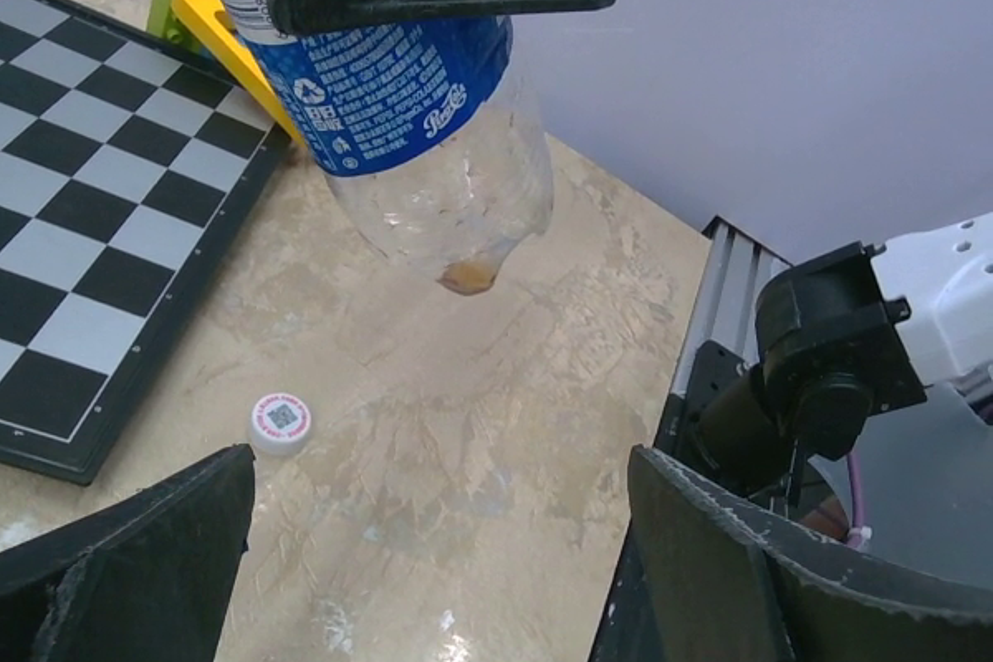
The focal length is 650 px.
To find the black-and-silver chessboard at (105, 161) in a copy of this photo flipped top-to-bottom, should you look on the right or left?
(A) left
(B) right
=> (A)
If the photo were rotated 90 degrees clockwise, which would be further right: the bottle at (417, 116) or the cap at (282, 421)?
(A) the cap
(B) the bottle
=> (B)
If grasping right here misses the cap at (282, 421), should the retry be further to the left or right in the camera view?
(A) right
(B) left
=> (B)
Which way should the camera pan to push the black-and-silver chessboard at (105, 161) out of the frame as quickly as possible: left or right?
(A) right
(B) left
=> (A)
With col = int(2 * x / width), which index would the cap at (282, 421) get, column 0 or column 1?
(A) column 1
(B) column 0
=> (B)
